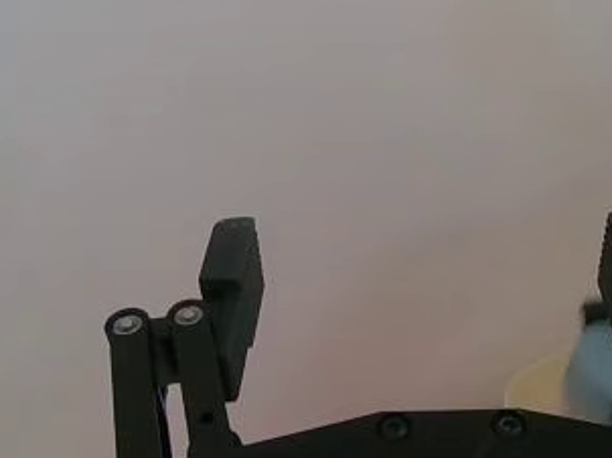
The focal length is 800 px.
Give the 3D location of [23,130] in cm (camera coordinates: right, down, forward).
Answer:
(-13.3, -4.7, 39.7)

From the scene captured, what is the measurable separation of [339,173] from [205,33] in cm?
11.9

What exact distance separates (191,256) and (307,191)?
0.08m

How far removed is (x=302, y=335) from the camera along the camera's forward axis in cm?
50.9

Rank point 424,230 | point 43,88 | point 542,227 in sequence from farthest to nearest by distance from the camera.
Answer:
point 542,227 > point 424,230 > point 43,88

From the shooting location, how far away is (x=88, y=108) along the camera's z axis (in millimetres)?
407

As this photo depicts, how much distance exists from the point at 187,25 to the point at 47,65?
72 mm

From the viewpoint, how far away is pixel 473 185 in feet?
1.78

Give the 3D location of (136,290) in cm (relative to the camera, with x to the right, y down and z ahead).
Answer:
(-8.9, 3.3, 44.7)

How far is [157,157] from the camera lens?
0.43 m

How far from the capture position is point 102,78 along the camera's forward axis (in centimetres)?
40.6

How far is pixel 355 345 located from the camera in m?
0.53

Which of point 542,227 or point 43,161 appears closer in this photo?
point 43,161

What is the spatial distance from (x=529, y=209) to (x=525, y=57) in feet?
0.37

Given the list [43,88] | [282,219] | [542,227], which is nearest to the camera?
[43,88]

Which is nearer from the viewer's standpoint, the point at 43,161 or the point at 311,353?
the point at 43,161

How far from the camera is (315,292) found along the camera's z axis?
0.51 m

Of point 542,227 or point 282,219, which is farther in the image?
point 542,227

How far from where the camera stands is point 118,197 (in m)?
0.43

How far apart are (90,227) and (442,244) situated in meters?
0.24

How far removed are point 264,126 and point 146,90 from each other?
0.07 meters

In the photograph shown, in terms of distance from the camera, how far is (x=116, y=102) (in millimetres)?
414

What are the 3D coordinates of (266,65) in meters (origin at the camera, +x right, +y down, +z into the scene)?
(-0.021, -0.091, 0.447)
